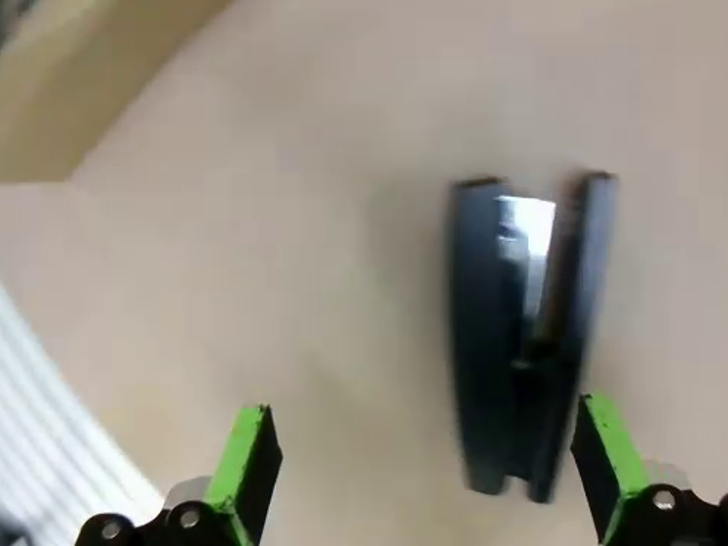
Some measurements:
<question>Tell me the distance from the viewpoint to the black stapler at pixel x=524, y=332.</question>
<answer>0.173m.</answer>
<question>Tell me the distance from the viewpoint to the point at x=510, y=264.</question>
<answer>0.170m.</answer>
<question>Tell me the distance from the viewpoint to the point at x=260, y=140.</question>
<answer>0.204m.</answer>
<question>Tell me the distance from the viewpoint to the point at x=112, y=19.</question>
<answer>0.149m.</answer>
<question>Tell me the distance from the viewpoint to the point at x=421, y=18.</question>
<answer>0.186m.</answer>
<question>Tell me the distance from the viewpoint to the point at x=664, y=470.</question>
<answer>0.096m.</answer>
